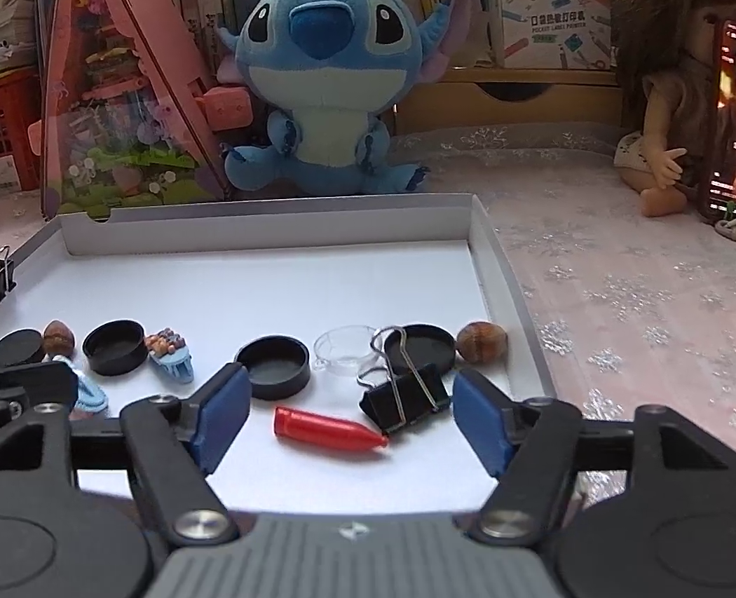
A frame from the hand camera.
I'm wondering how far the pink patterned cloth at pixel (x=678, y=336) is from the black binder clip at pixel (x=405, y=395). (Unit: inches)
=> 6.0 inches
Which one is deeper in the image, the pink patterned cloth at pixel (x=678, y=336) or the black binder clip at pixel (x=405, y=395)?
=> the pink patterned cloth
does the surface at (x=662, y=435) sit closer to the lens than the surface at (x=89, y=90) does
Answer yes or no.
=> yes
